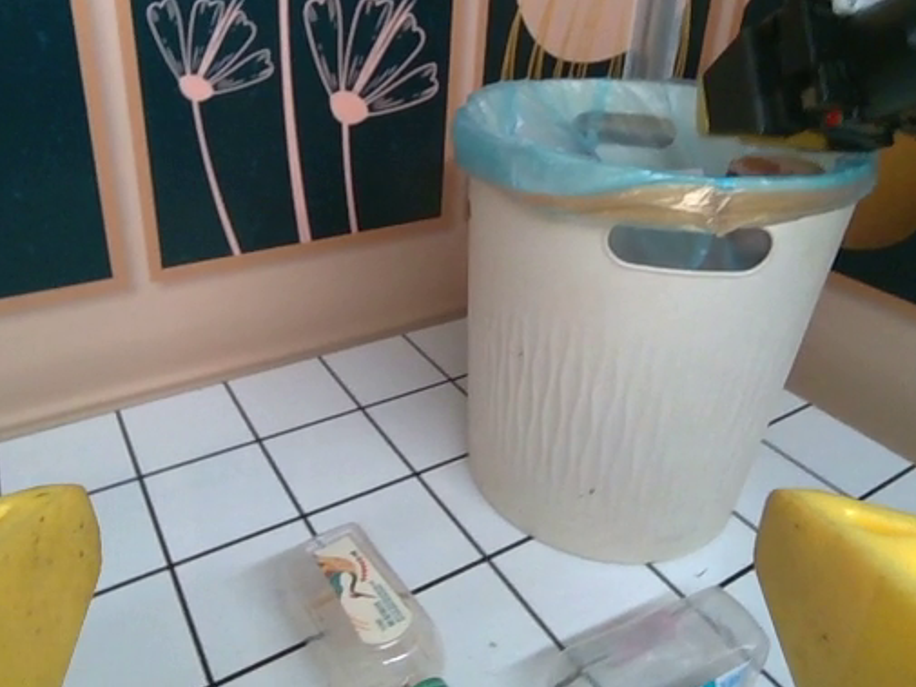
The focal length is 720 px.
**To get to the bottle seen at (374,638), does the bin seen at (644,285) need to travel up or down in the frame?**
Down

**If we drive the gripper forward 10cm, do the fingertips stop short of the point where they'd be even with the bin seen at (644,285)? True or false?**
True

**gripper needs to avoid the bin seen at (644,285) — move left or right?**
Left

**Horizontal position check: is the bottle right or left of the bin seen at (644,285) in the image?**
Left

